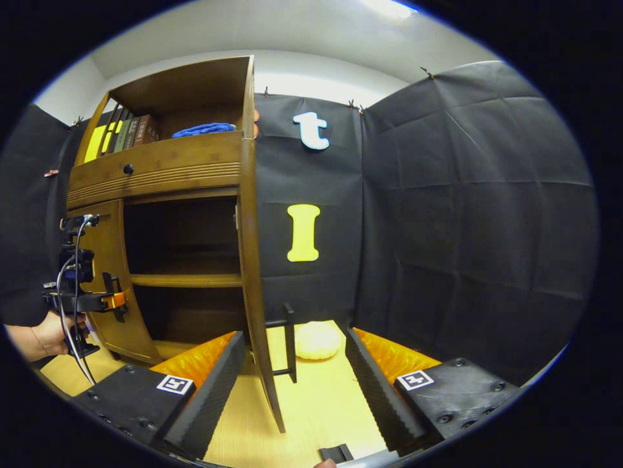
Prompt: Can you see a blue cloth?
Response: yes

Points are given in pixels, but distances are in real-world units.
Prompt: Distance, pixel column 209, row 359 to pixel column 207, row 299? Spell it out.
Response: thirty-two inches

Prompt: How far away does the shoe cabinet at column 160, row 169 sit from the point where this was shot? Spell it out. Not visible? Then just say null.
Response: fourteen inches

